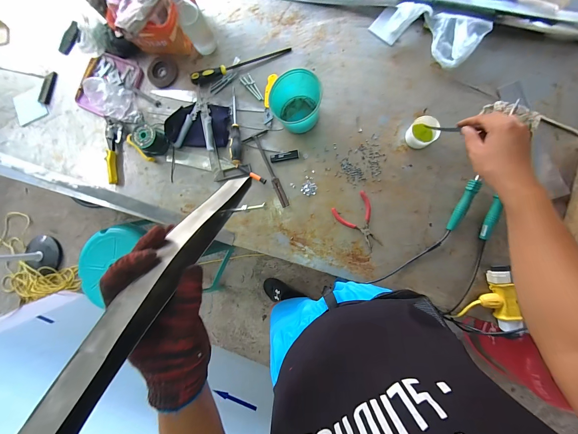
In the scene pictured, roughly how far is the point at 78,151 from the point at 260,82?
0.627m

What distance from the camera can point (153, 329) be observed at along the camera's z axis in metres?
0.213

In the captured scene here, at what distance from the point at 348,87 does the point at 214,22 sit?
45.7 centimetres

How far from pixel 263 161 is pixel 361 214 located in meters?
0.307

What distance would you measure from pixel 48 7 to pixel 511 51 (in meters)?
1.423

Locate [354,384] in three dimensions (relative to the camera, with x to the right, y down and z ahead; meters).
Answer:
(0.076, 0.192, 0.285)

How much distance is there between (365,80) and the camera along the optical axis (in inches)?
26.47

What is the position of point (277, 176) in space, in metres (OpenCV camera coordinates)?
(-0.031, -0.113, 0.696)

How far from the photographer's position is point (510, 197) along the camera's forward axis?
0.366 m

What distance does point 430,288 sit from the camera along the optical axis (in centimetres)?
63.2

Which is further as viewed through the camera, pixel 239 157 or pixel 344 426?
pixel 239 157

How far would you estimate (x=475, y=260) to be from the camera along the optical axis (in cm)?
62.0

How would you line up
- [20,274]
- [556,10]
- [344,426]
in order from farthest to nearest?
[20,274], [556,10], [344,426]

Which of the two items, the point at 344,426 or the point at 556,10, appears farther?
the point at 556,10

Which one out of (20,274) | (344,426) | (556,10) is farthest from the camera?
(20,274)

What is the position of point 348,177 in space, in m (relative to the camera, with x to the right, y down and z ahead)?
(0.161, -0.105, 0.671)

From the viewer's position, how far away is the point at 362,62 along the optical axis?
675mm

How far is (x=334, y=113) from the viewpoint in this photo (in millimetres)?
685

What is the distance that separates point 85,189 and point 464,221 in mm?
1102

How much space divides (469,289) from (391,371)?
0.471 m

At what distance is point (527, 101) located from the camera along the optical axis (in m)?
0.615

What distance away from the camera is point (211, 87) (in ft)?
2.379

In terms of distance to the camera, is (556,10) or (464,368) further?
(556,10)
